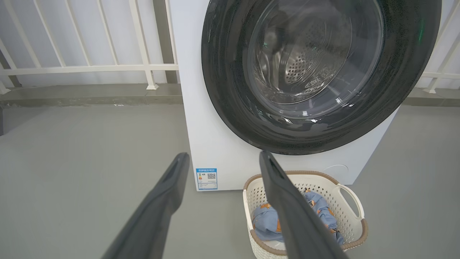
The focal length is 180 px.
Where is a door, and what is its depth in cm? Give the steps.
Pixel: (222, 72)
Endpoints: (204, 77), (419, 77)
Apparent span = 419 - 204 = 215 px
True span ≈ 46.1 cm
Depth = focal length * true span / apparent span = 180 * 46.1 / 215 = 38.6 cm
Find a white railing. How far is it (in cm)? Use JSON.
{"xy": [90, 67], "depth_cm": 109.6}
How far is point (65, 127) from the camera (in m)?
0.94
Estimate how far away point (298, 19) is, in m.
0.37
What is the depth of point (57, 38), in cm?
100.4
